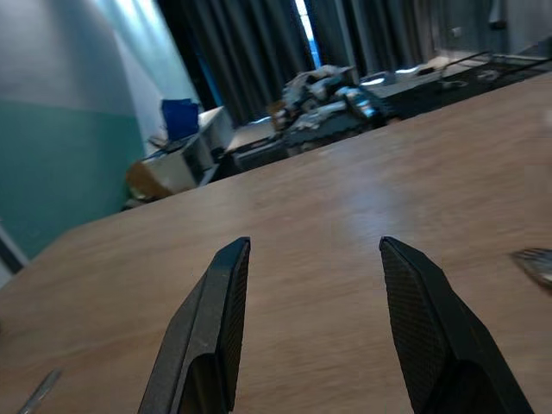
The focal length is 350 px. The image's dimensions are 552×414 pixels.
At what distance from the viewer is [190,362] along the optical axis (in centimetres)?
6.5

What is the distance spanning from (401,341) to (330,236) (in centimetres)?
25.3

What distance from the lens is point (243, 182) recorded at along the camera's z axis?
1.920 ft

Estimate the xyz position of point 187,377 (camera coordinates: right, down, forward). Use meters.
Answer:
(-0.016, 0.031, 0.063)

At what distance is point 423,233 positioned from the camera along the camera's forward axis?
296mm

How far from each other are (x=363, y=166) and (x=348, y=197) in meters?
0.082

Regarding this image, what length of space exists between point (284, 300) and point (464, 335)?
220mm

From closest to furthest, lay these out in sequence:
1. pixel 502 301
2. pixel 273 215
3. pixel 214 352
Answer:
1. pixel 214 352
2. pixel 502 301
3. pixel 273 215

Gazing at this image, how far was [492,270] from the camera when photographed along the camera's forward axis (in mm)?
232

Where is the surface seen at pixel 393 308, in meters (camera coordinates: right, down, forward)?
(0.032, 0.028, 0.096)

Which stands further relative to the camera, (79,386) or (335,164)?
(335,164)

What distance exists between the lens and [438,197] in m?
0.337

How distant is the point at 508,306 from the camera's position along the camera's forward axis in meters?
0.204

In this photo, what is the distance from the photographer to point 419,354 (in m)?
0.078

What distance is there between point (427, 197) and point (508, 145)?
0.123 meters

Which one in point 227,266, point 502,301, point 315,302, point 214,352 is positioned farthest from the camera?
point 315,302

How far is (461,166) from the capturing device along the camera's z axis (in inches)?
14.72

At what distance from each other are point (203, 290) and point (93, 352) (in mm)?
302

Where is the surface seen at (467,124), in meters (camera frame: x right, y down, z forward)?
(0.252, -0.106, 0.466)

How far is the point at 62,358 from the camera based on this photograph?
12.86 inches

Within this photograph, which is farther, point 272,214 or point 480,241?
point 272,214

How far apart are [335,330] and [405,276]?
0.162 meters
